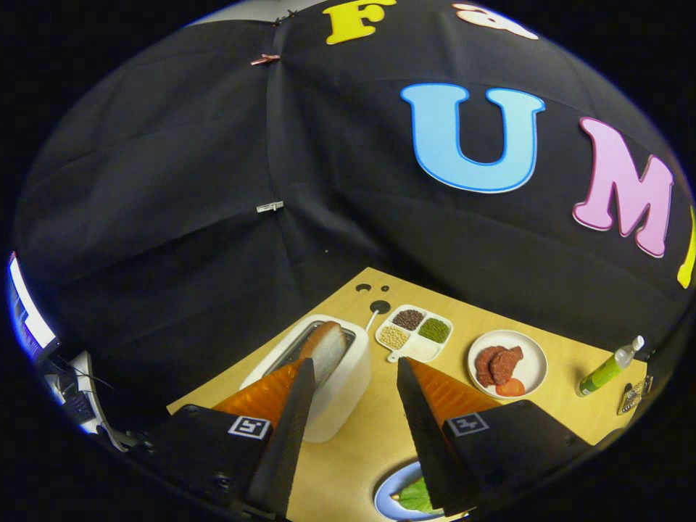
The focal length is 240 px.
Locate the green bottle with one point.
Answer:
[607,372]

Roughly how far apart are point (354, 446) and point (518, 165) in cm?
67.6

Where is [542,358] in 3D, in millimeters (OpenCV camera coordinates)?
(421, 238, 341)

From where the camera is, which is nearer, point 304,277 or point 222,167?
point 222,167

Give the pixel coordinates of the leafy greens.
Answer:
(415, 496)

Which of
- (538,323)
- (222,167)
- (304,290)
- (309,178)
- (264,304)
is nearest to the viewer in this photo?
(538,323)

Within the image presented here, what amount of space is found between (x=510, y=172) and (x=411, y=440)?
0.613 metres

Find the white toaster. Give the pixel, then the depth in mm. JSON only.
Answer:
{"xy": [341, 391], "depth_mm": 246}

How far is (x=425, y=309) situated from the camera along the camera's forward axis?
55.6cm

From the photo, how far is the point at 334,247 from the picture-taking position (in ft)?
2.775

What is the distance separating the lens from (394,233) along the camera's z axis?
0.667 m

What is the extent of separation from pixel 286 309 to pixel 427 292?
59.6 cm

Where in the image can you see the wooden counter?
[366, 449]

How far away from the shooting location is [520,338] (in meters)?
0.409

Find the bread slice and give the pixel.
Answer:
(327, 348)

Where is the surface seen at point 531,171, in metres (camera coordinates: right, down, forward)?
(0.376, -0.220, 0.348)

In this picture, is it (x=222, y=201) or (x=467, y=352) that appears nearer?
(x=467, y=352)

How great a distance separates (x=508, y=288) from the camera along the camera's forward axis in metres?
0.512

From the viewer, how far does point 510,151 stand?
1.169 ft

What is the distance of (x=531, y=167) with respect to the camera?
13.54 inches

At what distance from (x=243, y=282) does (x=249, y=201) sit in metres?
0.325

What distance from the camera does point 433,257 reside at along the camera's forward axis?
62.3 centimetres
